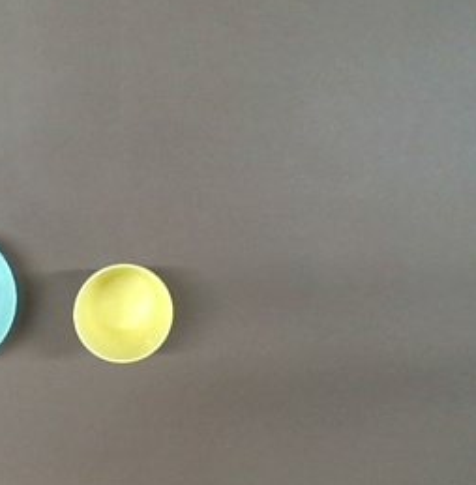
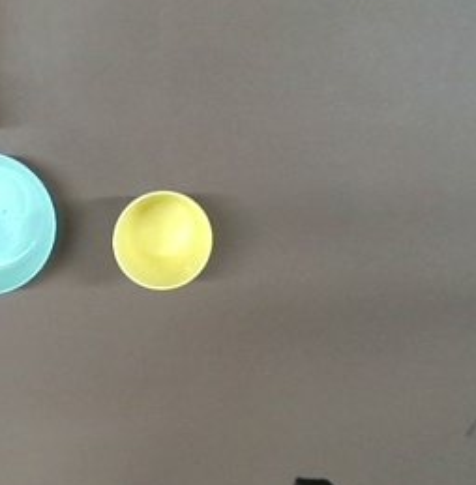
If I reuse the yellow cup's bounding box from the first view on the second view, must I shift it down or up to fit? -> Up
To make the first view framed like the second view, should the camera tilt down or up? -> Down
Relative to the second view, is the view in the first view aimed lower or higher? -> Higher
